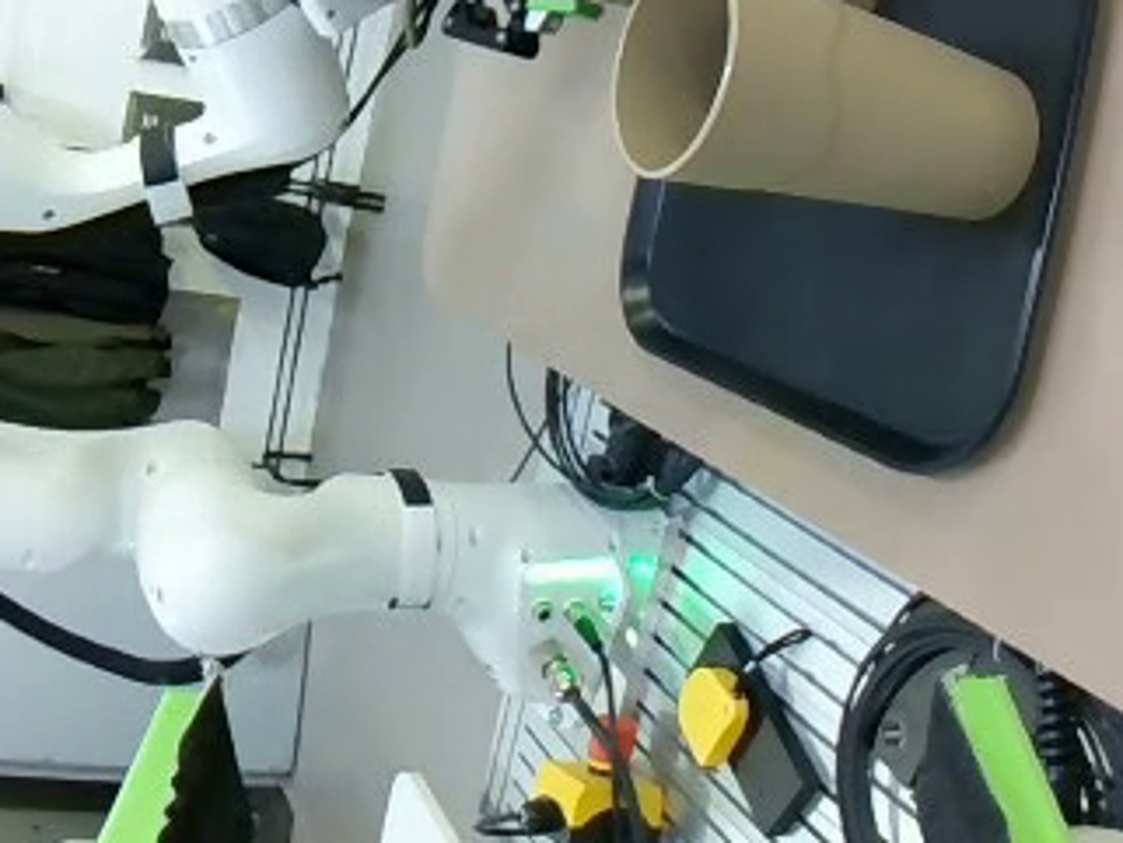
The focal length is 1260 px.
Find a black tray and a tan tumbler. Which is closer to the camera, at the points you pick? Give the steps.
Black tray: at (879, 327), depth ≈ 57.0 cm
Tan tumbler: at (757, 82), depth ≈ 41.4 cm
Compare the depths: 41.4 < 57.0
Answer: tan tumbler
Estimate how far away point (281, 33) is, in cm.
76.6
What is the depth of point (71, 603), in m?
4.187
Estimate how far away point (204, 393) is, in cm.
427.1
